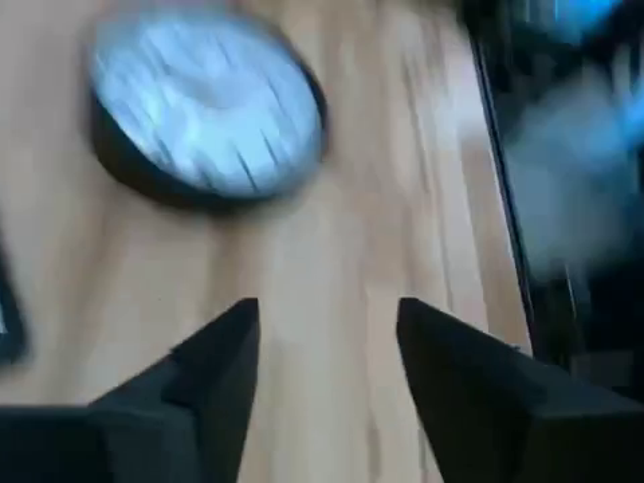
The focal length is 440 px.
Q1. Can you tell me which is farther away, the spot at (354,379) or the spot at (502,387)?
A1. The spot at (354,379).

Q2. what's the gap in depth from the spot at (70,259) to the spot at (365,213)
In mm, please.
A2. 165 millimetres.

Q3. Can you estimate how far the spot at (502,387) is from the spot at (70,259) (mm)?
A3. 333 millimetres.

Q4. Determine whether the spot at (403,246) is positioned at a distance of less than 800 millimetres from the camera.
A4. Yep.

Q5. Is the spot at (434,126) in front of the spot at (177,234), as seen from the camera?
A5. Nope.

